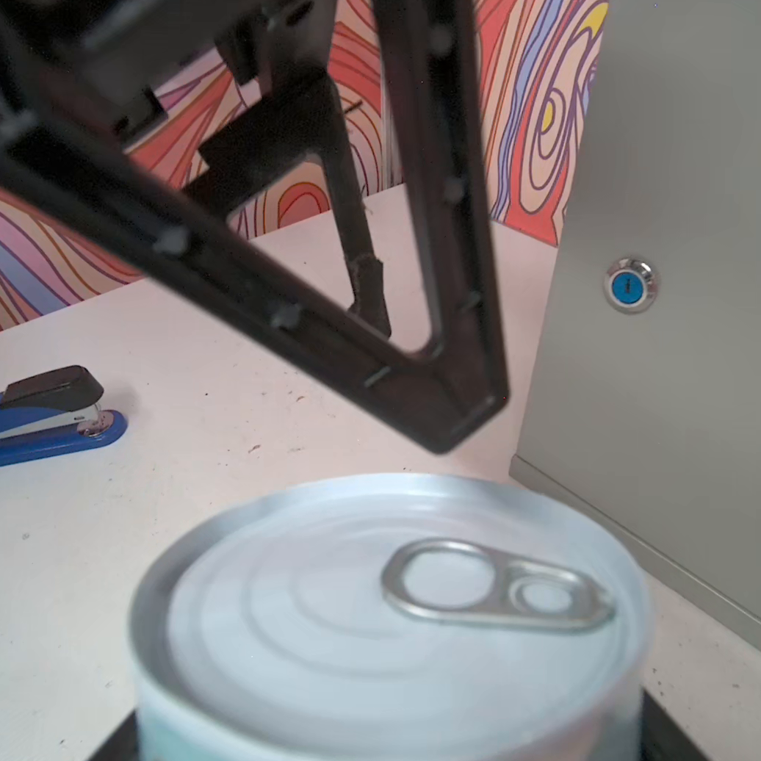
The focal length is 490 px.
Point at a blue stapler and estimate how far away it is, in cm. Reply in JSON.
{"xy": [32, 422], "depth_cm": 38.7}
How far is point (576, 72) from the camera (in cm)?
59.0
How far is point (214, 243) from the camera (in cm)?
5.7
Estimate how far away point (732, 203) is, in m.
0.203
